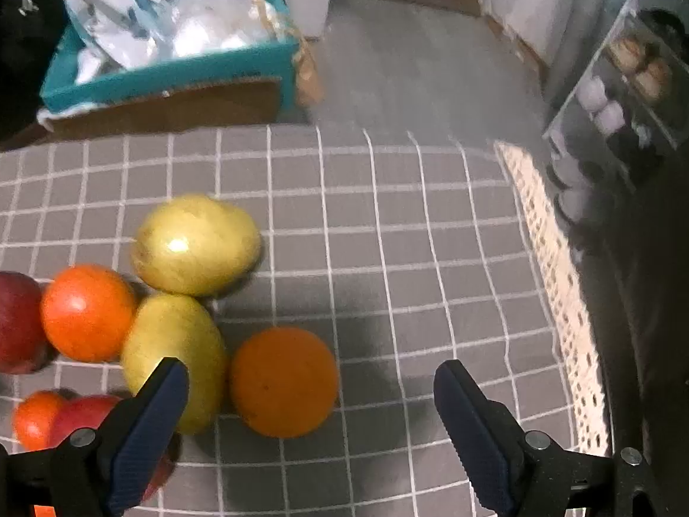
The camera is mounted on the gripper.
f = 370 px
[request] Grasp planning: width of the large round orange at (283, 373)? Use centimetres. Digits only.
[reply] 5.8
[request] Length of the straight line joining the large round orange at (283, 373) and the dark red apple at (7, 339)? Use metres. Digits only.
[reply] 0.173
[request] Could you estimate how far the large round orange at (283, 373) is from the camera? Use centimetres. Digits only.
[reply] 18.1
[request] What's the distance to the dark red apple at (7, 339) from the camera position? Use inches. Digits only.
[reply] 6.4
